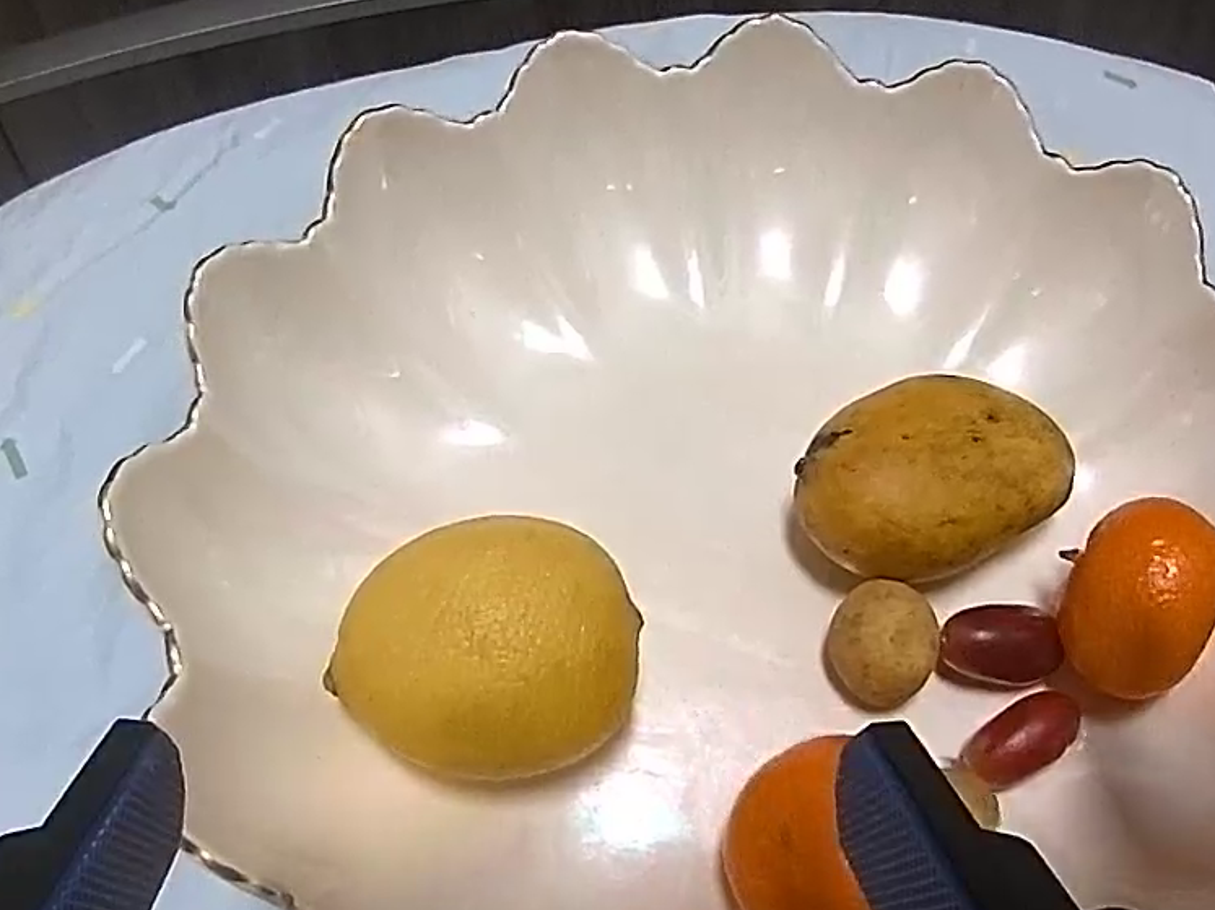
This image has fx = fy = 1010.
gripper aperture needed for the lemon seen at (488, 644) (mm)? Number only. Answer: 59
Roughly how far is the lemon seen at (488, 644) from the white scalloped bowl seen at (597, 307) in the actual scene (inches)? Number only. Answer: 4.9
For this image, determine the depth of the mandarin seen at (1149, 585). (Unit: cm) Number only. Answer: 18.2
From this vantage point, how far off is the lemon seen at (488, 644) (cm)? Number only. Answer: 18.3
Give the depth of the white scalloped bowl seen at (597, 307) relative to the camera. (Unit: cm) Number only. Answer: 27.8
